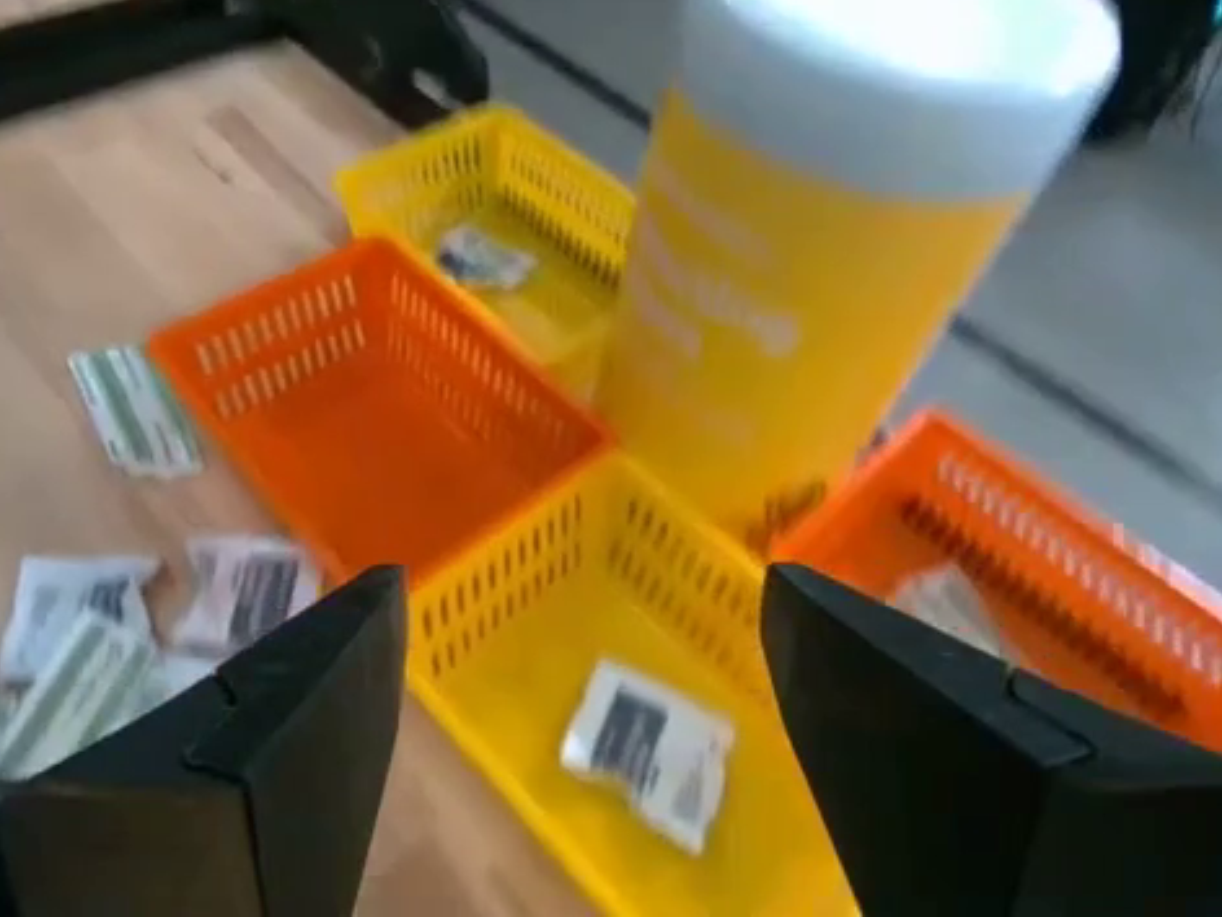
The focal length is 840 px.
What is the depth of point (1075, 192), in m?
2.14
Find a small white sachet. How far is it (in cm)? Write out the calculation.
Pixel: (648, 744)
Edge pixels: (577, 718), (722, 791)
Size in the image = √((722 - 577)² + (791 - 718)²) = 162 px
True size ≈ 5.4 cm
Distance from the camera = focal length × true size / size in the image = 840 × 5.4 / 162 = 28.0 cm
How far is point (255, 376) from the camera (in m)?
0.36
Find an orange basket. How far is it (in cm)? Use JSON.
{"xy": [1114, 622], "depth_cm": 31.1}
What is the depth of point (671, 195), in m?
0.23
